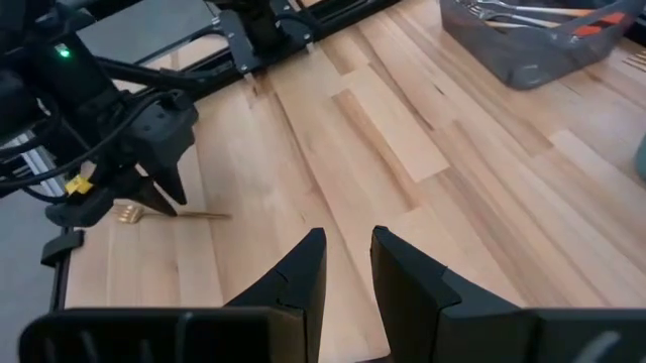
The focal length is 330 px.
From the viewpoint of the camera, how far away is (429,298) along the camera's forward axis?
6.6 cm

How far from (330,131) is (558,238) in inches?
10.27

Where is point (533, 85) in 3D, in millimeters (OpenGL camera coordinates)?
(238, 109, -362)

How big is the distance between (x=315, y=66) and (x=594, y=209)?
1.245 ft

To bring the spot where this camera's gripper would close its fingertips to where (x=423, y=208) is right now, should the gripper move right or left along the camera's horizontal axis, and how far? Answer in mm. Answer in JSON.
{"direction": "right", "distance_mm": 92}

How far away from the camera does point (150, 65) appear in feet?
2.058

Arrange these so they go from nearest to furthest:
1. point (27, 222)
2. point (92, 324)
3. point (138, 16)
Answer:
point (92, 324), point (27, 222), point (138, 16)

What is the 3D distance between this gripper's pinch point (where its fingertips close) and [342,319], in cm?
20.8

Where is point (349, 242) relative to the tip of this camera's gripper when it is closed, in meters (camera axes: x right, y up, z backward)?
(0.019, -0.041, -0.218)

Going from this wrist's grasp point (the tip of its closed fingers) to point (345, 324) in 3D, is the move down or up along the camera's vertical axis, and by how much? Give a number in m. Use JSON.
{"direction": "down", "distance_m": 0.106}

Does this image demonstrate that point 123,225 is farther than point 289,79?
No

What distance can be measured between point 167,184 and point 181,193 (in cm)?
2.0

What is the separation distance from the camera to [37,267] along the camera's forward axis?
42.2 centimetres

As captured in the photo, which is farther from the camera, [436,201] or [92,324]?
[436,201]

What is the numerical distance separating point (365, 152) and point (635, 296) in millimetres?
259

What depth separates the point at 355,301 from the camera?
0.295 m

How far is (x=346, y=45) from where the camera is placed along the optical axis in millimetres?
497

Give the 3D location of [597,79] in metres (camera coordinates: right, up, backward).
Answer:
(0.300, 0.113, -0.351)

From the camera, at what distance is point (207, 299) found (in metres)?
0.334

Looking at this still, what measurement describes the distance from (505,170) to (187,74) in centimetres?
45.8

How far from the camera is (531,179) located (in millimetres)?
312

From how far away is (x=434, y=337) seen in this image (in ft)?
0.212

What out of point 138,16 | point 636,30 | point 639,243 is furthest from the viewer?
point 138,16

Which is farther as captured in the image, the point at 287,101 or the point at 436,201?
the point at 287,101

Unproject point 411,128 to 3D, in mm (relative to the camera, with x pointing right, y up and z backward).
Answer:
(106, 64, -382)

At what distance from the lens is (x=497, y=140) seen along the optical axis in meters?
0.344

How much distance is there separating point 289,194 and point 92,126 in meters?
0.199
